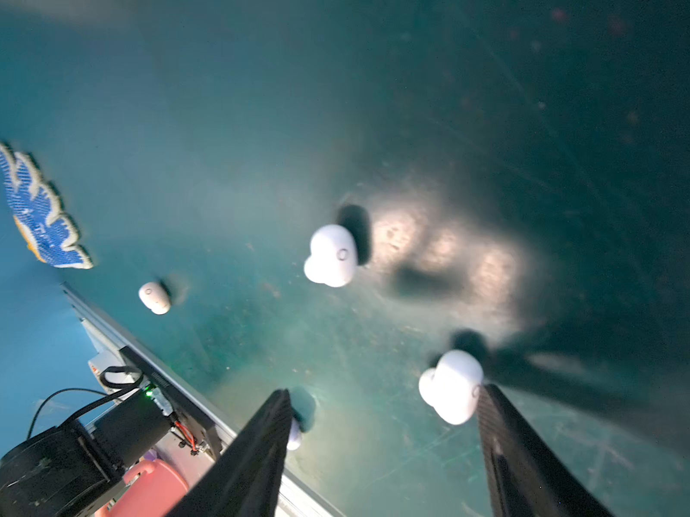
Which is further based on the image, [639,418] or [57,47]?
[57,47]

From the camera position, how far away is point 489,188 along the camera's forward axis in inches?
2.87

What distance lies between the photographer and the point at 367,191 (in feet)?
0.32

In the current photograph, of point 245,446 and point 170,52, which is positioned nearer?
point 245,446

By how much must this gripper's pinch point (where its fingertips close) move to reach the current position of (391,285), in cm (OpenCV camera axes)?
(0.9, -3.4, 1.1)

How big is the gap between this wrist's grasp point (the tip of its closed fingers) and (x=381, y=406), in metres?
0.06

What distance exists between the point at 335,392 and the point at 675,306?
145 mm

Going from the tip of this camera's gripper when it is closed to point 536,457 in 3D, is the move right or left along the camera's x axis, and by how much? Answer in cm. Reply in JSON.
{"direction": "right", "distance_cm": 3.4}

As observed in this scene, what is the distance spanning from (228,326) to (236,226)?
0.09 metres

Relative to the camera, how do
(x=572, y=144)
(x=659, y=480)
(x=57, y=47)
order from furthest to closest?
(x=57, y=47), (x=659, y=480), (x=572, y=144)

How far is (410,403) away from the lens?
13.2cm

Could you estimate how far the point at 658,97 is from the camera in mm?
47

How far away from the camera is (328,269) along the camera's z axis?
104 millimetres

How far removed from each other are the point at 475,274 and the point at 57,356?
770mm

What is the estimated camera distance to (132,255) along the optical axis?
27.2 cm

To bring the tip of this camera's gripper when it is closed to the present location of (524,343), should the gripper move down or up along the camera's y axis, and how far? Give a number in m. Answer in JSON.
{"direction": "up", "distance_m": 0.019}

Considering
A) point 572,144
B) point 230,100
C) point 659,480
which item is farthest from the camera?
point 230,100

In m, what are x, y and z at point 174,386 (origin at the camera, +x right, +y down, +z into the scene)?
(-0.201, 0.142, 0.384)

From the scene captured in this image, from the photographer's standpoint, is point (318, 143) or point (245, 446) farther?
point (318, 143)

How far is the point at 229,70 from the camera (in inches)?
4.37

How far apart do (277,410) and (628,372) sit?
0.10 meters

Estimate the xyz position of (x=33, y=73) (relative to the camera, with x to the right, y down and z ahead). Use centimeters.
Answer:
(-22.5, -12.7, 22.8)

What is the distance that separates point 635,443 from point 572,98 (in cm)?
9.3

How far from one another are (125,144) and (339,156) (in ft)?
0.54

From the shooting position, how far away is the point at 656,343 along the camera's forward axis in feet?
0.21

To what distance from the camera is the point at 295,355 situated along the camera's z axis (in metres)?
0.17

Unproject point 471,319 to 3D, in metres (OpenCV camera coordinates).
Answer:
(0.043, 0.019, 0.094)
